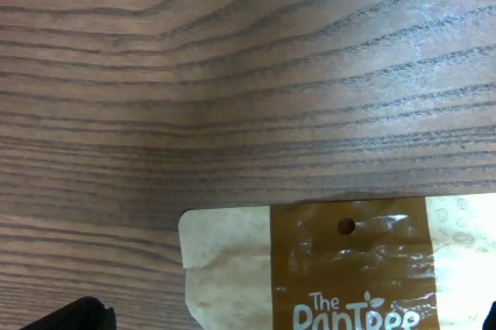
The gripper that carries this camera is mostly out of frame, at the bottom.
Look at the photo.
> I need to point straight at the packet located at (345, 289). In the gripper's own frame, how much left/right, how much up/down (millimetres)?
Right 26 mm and down 38 mm
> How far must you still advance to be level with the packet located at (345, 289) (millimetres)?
55 mm
